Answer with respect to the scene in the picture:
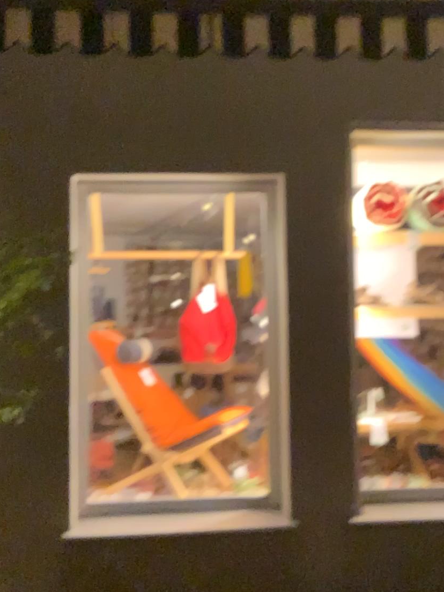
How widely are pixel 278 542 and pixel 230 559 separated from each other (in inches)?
9.9

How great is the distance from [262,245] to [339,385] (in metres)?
0.82

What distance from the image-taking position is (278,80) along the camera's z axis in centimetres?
439

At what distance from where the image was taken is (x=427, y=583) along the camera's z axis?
14.6 ft

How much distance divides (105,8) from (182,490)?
261cm

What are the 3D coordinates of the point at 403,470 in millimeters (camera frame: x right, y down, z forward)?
(939, 900, 4541)

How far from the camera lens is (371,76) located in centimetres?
443

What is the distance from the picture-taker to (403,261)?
16.2ft

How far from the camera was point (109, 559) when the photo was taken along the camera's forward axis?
169 inches

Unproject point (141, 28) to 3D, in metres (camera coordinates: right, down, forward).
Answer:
(-0.29, -0.97, 3.10)

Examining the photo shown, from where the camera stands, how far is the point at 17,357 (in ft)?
13.8

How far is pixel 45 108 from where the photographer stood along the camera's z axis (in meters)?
4.28

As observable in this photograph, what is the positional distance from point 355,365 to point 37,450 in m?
1.63

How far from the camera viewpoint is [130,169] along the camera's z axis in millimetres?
4329

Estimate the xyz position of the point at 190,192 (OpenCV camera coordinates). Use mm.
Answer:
(-162, -525, 4387)

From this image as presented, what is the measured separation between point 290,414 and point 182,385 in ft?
2.10

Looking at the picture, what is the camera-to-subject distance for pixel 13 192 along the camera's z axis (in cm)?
427
